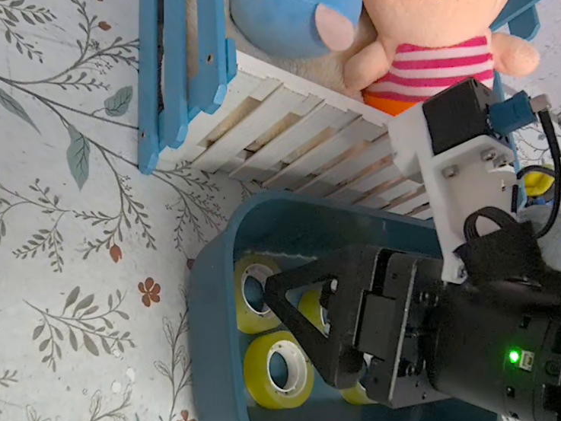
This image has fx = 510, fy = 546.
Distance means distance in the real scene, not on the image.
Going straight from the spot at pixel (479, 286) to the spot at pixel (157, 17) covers 26.8 cm.
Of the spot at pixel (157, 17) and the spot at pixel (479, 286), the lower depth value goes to the spot at pixel (479, 286).
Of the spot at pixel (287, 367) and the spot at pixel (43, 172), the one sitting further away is the spot at pixel (287, 367).
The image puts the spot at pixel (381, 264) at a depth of 27.2 cm.
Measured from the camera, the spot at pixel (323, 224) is 37.4 cm away.
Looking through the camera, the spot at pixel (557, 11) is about 70.8 cm away.
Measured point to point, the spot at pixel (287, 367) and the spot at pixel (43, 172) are 20.3 cm apart.
